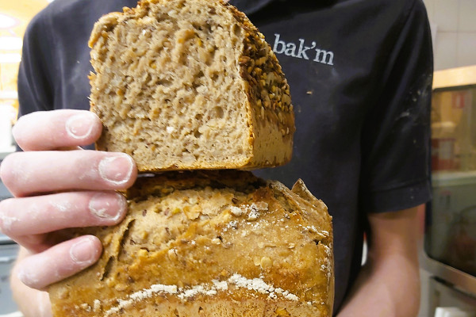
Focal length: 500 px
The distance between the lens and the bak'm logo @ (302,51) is 56.2 cm.
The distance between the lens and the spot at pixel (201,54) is 36.6 cm.
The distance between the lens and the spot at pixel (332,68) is 56.8 cm.
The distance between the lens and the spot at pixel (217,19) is 36.3 cm.
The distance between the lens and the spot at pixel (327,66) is 56.7 cm.
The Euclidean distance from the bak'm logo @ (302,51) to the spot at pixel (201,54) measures 22.4 cm.
